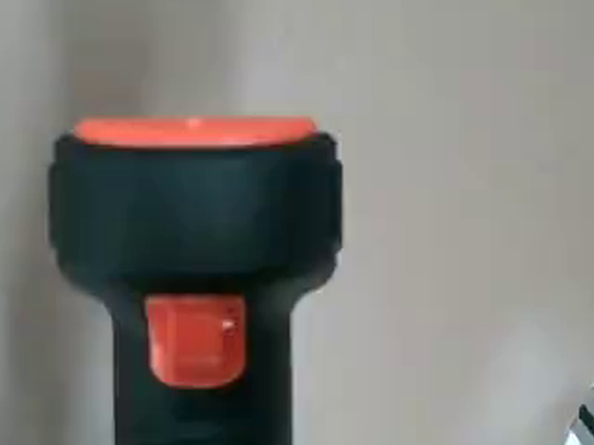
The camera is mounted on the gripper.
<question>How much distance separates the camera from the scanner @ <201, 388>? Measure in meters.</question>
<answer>About 0.11 m.</answer>
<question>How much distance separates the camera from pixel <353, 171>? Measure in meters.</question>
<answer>About 0.35 m.</answer>
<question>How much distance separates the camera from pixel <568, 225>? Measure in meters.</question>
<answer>About 0.39 m.</answer>
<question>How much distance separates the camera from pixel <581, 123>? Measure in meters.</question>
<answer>About 0.37 m.</answer>
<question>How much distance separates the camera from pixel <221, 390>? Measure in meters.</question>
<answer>About 0.11 m.</answer>
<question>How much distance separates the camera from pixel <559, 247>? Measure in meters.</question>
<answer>About 0.39 m.</answer>
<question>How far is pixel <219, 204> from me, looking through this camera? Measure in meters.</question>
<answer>It's roughly 0.11 m from the lens.</answer>
